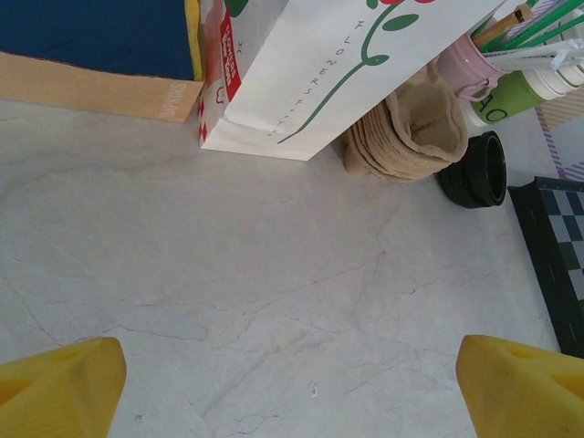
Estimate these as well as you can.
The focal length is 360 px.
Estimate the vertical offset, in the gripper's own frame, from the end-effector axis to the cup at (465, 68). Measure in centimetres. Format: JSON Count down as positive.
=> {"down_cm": -5.0}
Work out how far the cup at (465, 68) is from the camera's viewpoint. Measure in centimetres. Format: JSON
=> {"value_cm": 39.5}
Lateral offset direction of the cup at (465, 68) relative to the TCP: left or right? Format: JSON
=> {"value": "right"}
